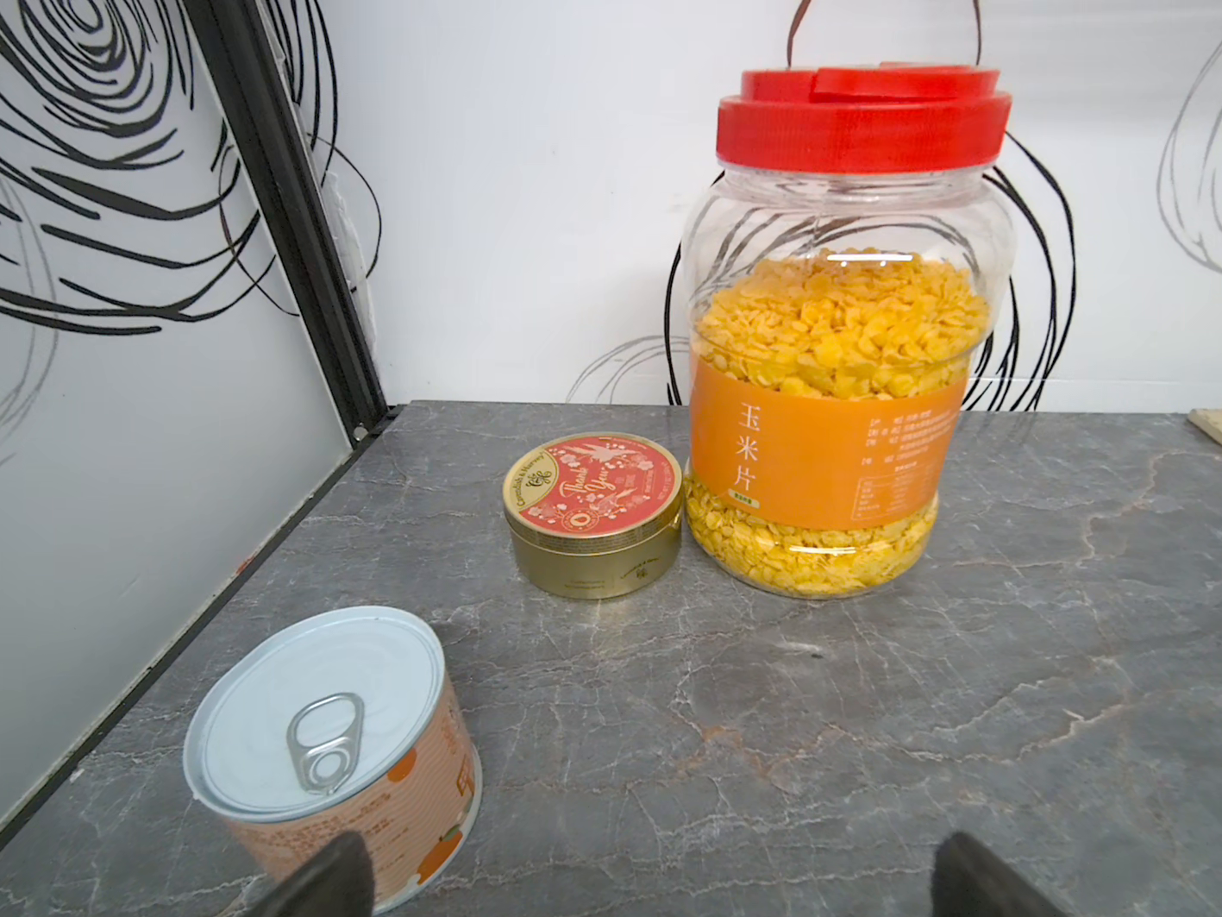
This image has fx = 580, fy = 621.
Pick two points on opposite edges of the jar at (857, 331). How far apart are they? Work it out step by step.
Physical size: about 12.5 cm
Opposite edges: (690, 334), (990, 329)
Size in the image = sqrt((990 - 690)^2 + (334 - 329)^2) = 300 px
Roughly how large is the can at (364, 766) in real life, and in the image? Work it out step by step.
Physical size: about 9.5 cm
Opposite edges: (253, 650), (452, 857)
Size in the image = sqrt((452 - 253)^2 + (857 - 650)^2) = 287 px
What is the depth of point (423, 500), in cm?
37.7
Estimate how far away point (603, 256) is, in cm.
45.8
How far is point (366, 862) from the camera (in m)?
0.09
